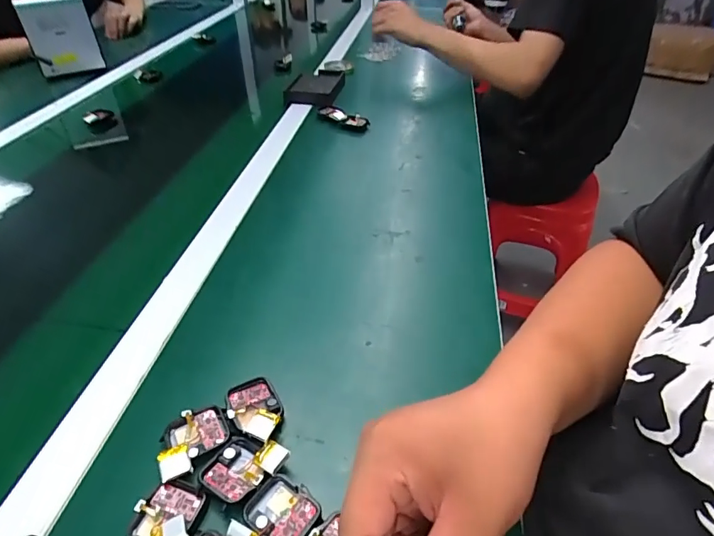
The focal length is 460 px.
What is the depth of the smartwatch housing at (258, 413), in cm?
35.1
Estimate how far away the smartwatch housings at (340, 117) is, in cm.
79.7
